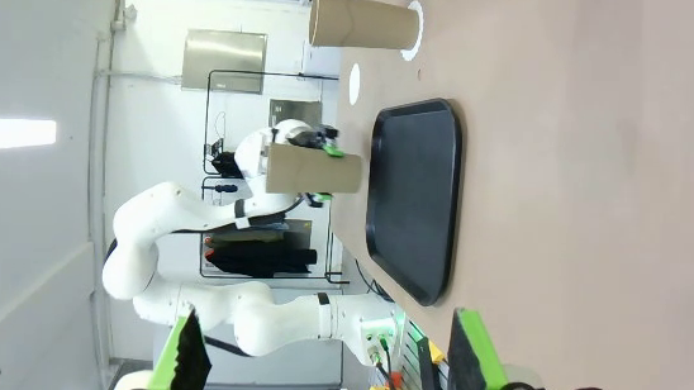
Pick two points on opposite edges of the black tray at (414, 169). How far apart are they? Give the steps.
Actual size ≈ 26.1 cm
Edges: (406, 289), (420, 103)
Size in the image = √((420 − 406)² + (289 − 103)²) = 187 px
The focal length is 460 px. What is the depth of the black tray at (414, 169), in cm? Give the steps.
Depth = focal length × actual size ÷ size in the image = 460 × 26.1 ÷ 187 = 64.2 cm
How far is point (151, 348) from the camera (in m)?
4.435
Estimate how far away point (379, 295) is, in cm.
110.7
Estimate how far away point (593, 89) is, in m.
0.298
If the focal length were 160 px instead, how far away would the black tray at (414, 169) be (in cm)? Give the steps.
Depth = focal length × actual size ÷ size in the image = 160 × 26.1 ÷ 187 = 22.3 cm
